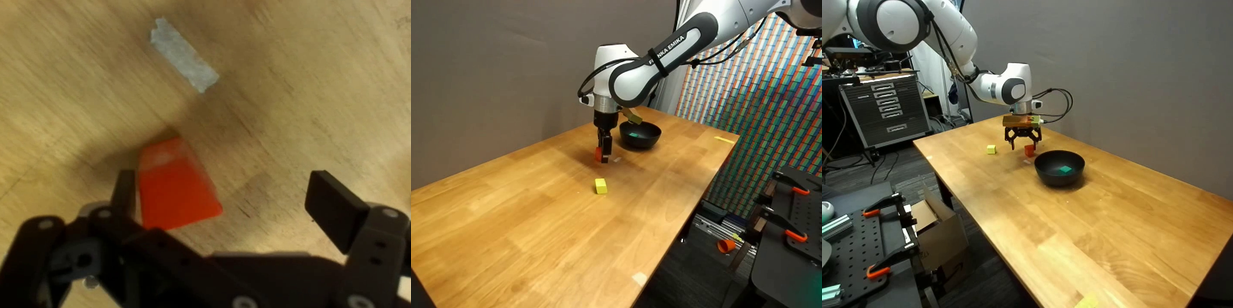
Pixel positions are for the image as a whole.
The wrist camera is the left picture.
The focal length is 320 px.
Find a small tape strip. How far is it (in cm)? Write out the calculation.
Location: (184, 54)
Edge pixels: (154, 27), (210, 86)
Apparent size = √((210 − 154)² + (86 − 27)²) = 81 px
True size ≈ 4.1 cm
Distance = focal length × true size ÷ apparent size = 320 × 4.1 ÷ 81 = 16.2 cm
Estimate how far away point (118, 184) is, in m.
0.138
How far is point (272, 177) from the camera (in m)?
0.190
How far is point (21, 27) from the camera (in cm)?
15.9
